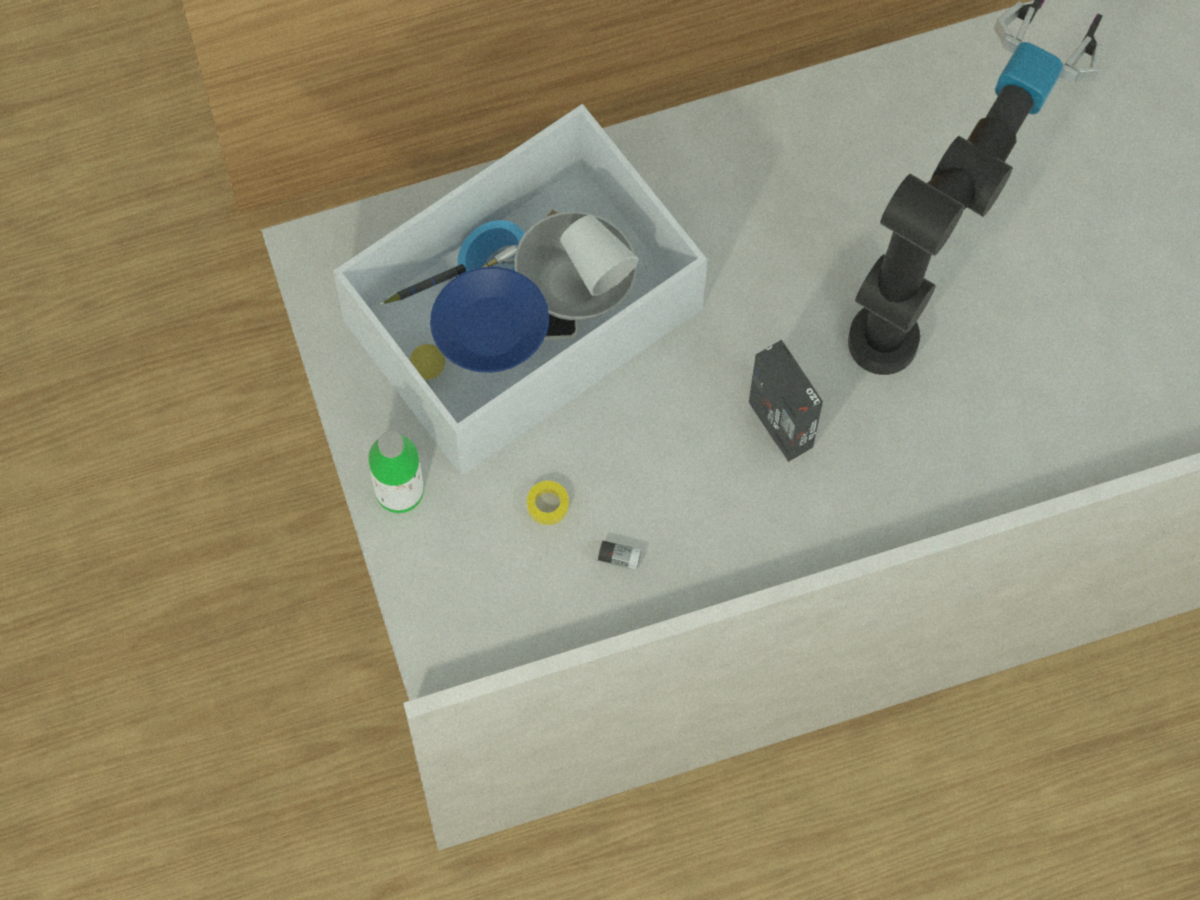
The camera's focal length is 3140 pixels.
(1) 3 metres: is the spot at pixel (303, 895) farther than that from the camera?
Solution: Yep.
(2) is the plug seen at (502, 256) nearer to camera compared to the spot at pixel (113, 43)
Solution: Yep.
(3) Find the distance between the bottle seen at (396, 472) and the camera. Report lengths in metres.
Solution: 3.8 metres.
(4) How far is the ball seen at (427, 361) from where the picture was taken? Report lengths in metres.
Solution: 4.0 metres.
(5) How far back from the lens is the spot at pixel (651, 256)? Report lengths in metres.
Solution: 4.0 metres.
